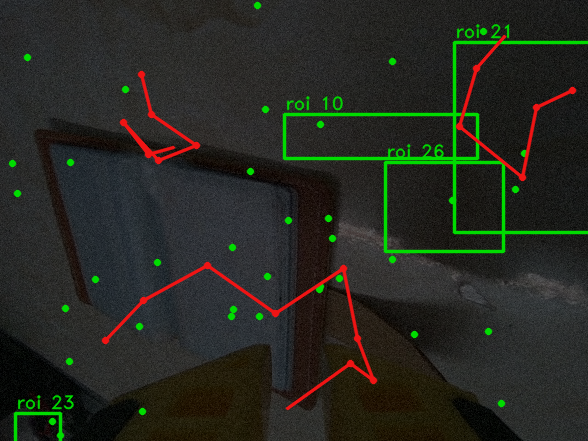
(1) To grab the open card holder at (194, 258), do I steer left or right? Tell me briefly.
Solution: To grasp the open card holder at (194, 258), the jaws have to slide left.
